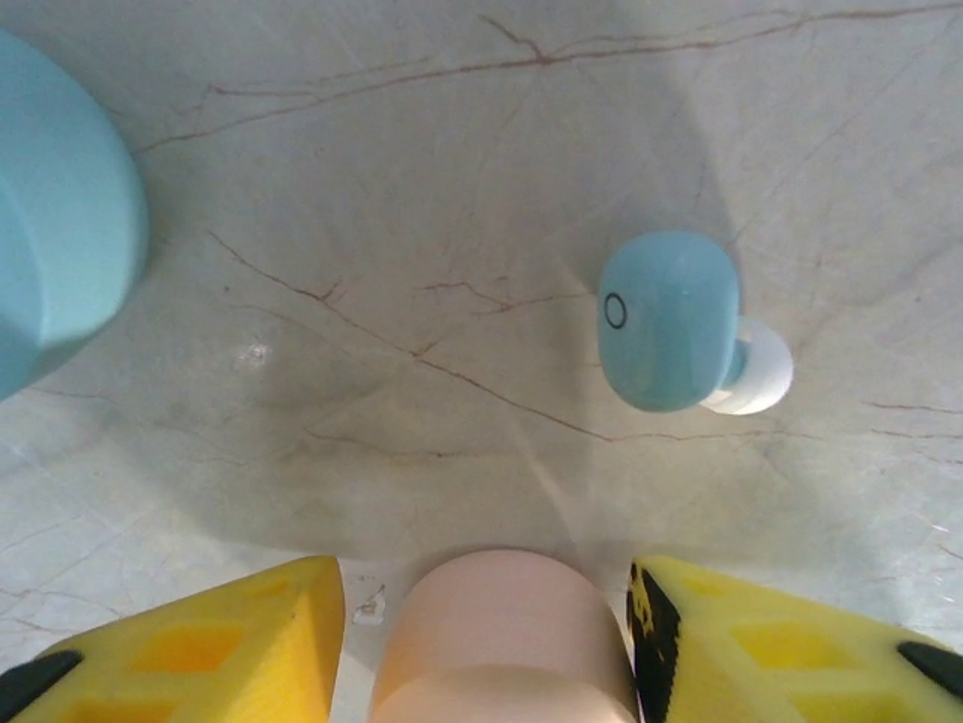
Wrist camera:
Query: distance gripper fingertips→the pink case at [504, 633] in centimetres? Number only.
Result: 0.9
